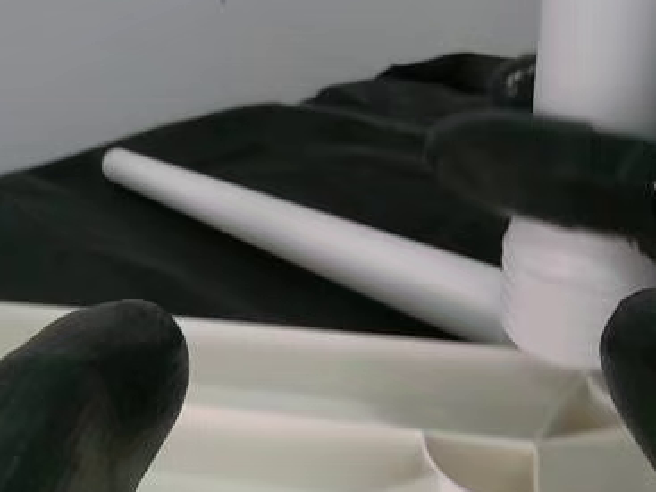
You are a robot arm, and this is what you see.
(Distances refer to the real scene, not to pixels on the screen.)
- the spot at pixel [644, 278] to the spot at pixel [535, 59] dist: 6.6 cm
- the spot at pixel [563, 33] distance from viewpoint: 17.6 cm
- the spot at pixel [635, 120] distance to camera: 17.5 cm
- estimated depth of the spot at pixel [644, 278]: 19.5 cm
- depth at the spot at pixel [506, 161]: 18.3 cm
